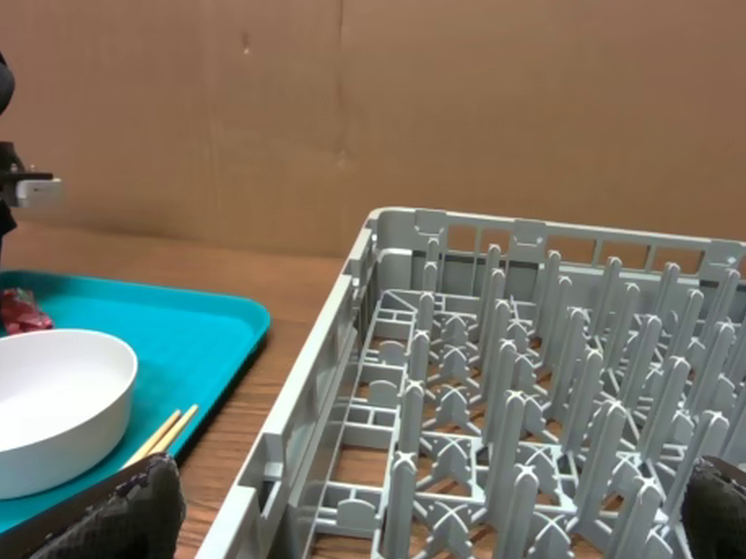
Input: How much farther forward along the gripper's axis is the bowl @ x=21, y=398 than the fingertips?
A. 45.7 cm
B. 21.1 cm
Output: B. 21.1 cm
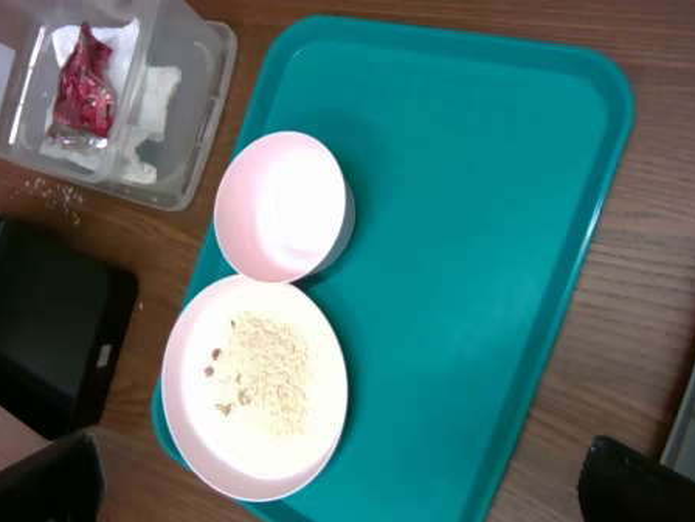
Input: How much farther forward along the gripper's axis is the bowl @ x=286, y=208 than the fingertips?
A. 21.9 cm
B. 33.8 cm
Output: B. 33.8 cm
